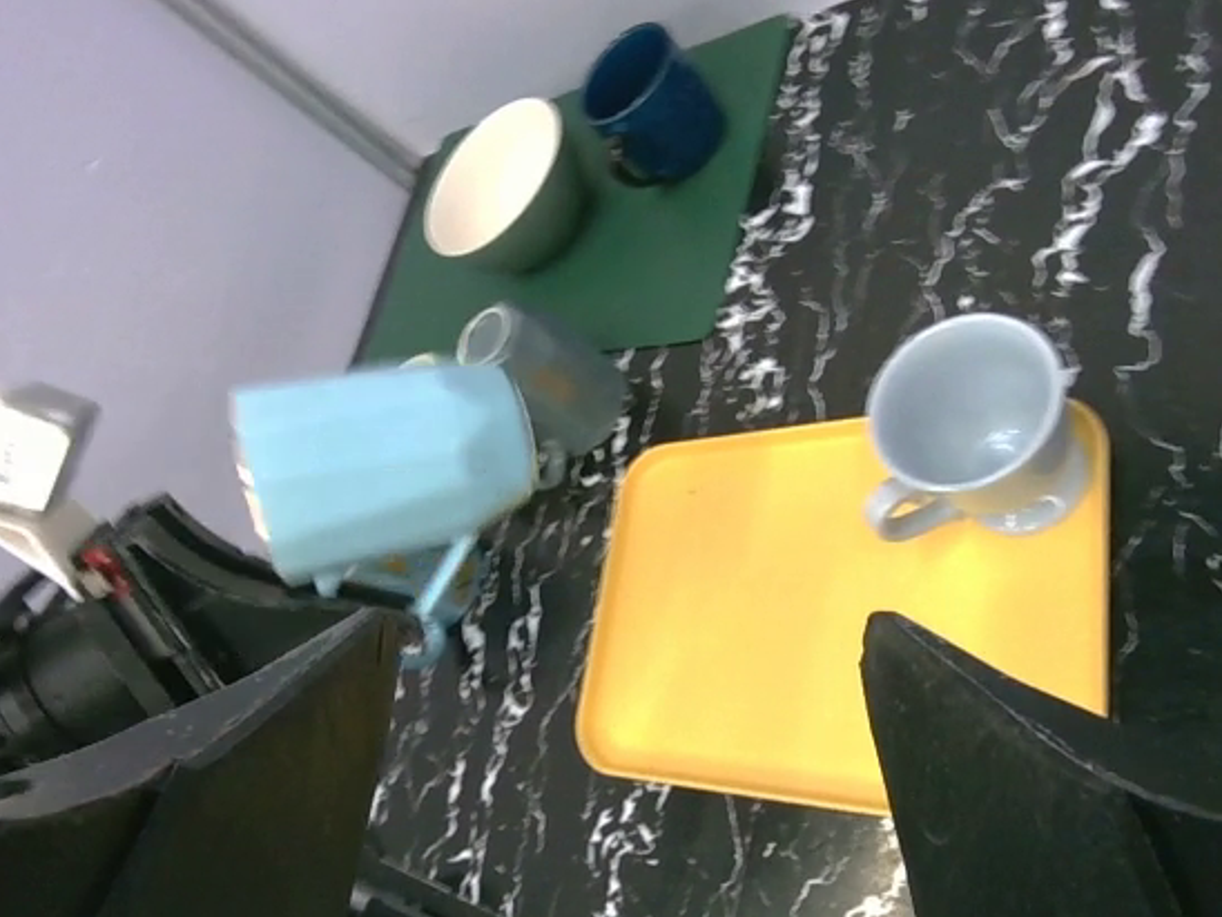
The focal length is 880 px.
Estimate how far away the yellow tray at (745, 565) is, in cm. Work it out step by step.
Actual span ~ 30.6 cm
Edge pixels: (594, 637), (1107, 596)
Apparent span = sqrt((1107 - 594)**2 + (637 - 596)**2) = 515 px
Depth = focal length * actual span / apparent span = 880 * 30.6 / 515 = 52.3 cm
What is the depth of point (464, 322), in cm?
82.2
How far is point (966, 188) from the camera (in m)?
0.540
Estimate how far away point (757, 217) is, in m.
0.641
